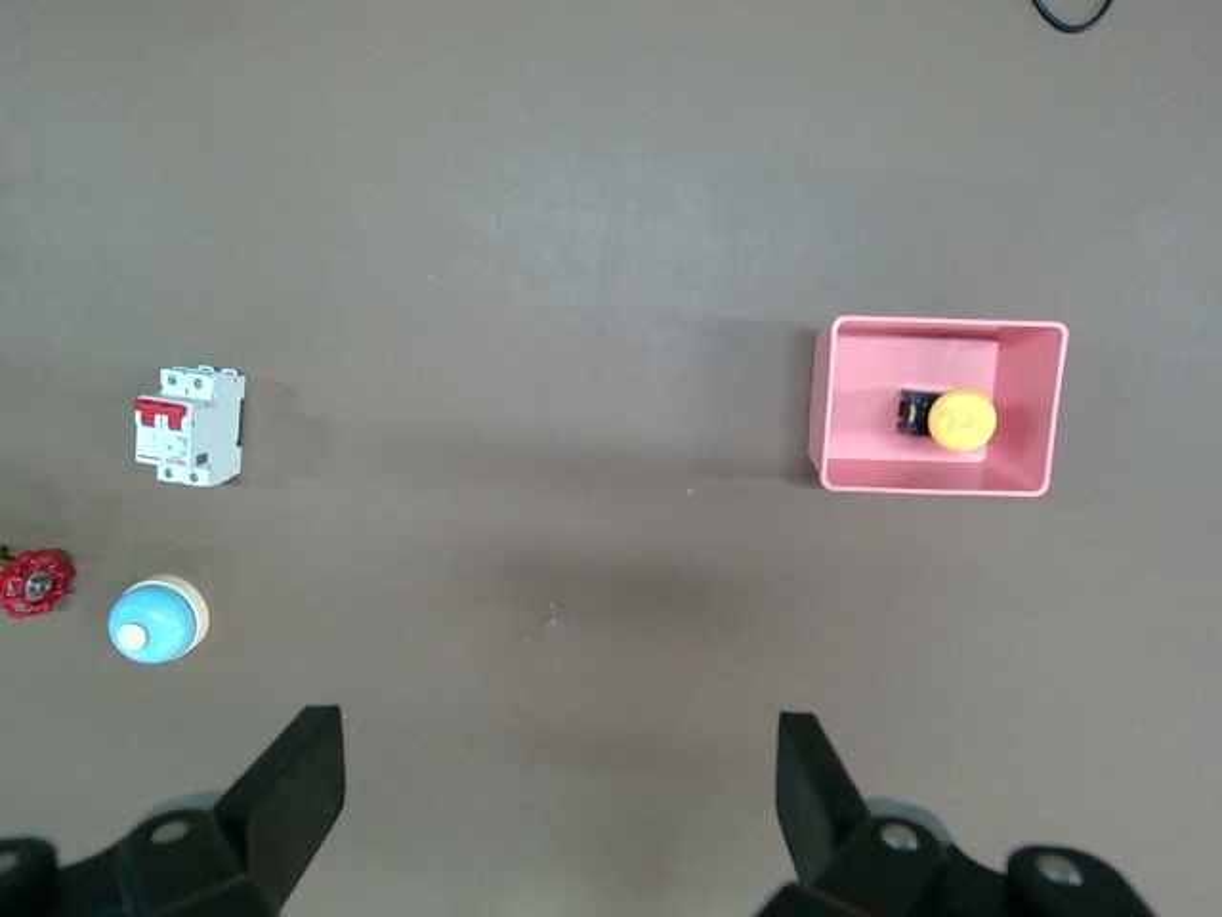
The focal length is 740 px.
**Question:** From this photo, how wide is the yellow cap at [961, 415]?
1) 0.027m
2) 0.060m
3) 0.040m
4) 0.018m
**Answer:** 3

